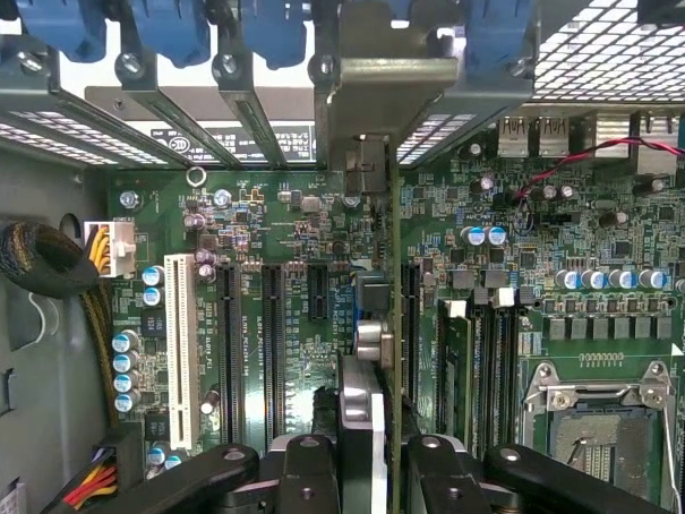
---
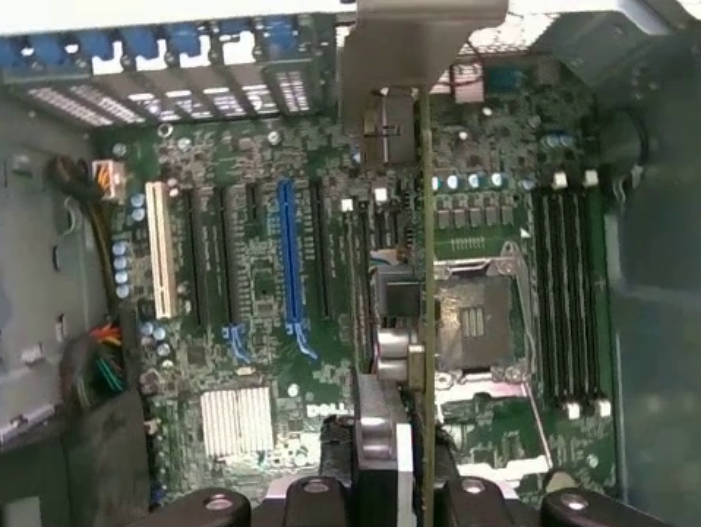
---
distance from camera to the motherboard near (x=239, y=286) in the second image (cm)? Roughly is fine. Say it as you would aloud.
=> Thirty-eight centimetres
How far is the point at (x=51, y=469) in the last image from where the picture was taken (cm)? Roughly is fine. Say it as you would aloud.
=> Twenty-six centimetres
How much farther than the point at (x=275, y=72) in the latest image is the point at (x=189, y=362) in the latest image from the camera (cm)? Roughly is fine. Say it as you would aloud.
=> Ten centimetres
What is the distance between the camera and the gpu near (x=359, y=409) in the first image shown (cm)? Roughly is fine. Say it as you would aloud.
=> Twelve centimetres
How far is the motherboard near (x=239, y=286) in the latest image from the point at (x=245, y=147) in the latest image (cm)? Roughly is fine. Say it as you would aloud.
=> Nine centimetres
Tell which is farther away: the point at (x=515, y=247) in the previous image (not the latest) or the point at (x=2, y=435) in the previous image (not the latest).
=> The point at (x=515, y=247) in the previous image (not the latest)
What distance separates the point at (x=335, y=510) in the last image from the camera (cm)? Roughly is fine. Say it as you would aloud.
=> Ten centimetres
